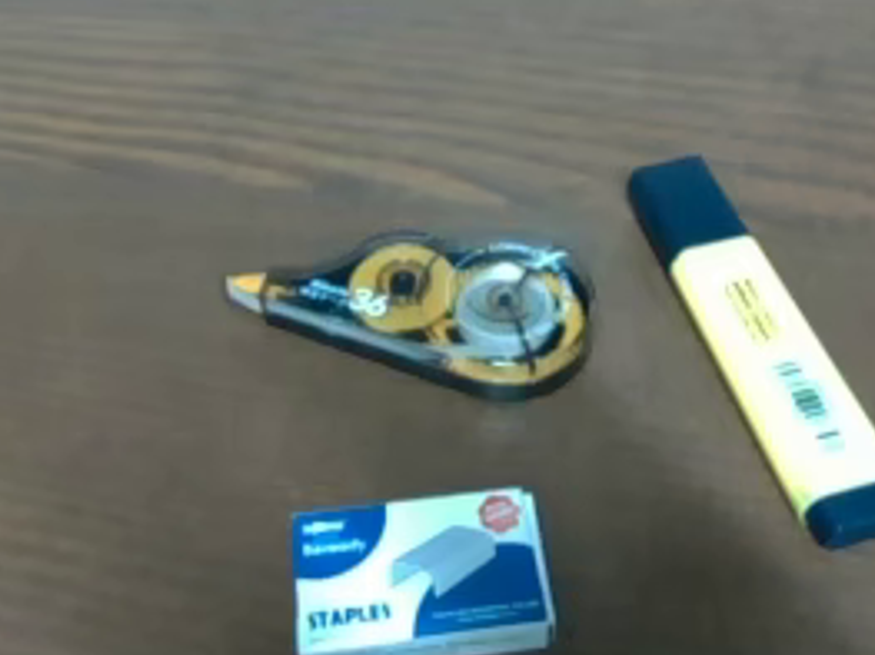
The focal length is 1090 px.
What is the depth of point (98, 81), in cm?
37.5
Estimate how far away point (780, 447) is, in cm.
24.8
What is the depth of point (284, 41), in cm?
38.7
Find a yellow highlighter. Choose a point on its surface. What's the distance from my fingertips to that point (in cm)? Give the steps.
Where the fingertips would meet: pixel (418, 564), depth ≈ 9.5 cm
Yellow highlighter: pixel (823, 447), depth ≈ 24.3 cm
Forward = object depth - fingertip depth = 24.3 - 9.5 = 14.8 cm
Right of the fingertips ≈ 9.0 cm
Down from the fingertips ≈ 2.6 cm
Total distance = sqrt(forward^2 + right^2 + down^2) = sqrt(14.8^2 + 9.0^2 + 2.6^2) = 17.5 cm
